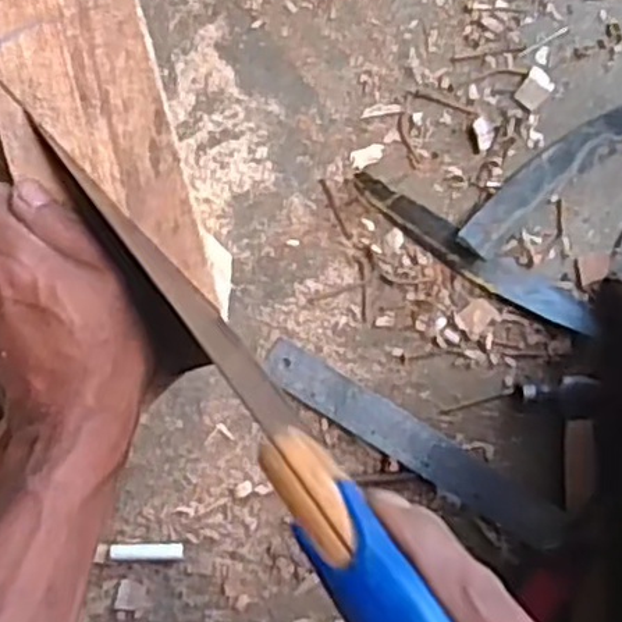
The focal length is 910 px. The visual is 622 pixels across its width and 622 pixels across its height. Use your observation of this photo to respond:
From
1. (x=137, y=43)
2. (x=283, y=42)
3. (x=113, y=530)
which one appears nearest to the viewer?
(x=137, y=43)

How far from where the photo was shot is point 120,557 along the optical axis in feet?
2.423

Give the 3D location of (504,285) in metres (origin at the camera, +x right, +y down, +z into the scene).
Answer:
(0.152, -0.020, 0.712)

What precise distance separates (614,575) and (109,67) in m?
0.568

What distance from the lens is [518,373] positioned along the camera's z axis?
0.730m

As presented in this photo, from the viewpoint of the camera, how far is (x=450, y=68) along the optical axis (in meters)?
0.678

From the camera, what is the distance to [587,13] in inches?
26.56

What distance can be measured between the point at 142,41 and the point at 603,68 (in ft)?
1.359

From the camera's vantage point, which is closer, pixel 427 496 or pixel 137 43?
pixel 137 43

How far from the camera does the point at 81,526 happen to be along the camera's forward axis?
0.373 metres

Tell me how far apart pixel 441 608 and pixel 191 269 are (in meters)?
0.205

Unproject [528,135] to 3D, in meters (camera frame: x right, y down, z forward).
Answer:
(0.169, -0.136, 0.688)

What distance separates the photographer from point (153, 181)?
1.400 feet

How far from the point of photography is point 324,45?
2.188 feet

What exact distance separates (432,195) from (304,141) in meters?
0.109

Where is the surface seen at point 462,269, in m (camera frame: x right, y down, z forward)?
(0.119, -0.033, 0.707)

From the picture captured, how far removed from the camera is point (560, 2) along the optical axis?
67.2 centimetres

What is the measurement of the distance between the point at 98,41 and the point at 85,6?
0.055 feet

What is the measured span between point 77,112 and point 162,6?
0.272 metres

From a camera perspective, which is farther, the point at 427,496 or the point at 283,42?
the point at 427,496

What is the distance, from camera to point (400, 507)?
314 millimetres

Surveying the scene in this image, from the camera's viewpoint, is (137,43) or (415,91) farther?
(415,91)

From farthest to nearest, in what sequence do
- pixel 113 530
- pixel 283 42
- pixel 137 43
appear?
pixel 113 530 > pixel 283 42 > pixel 137 43
